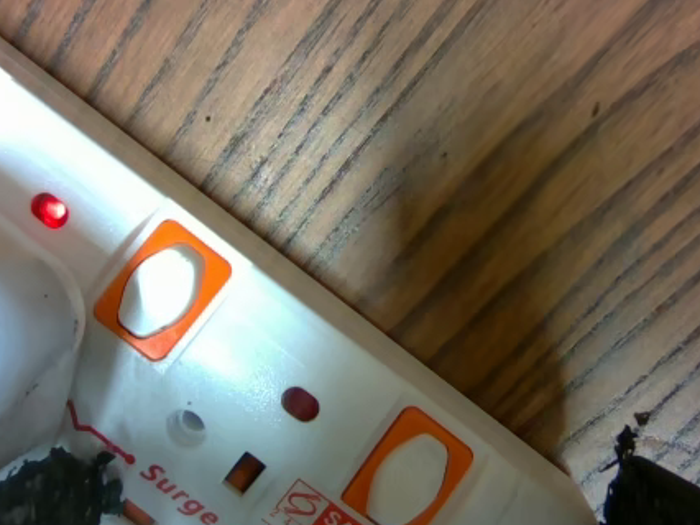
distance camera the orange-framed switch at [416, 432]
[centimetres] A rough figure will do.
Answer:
10
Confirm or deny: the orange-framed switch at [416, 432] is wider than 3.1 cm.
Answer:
No.
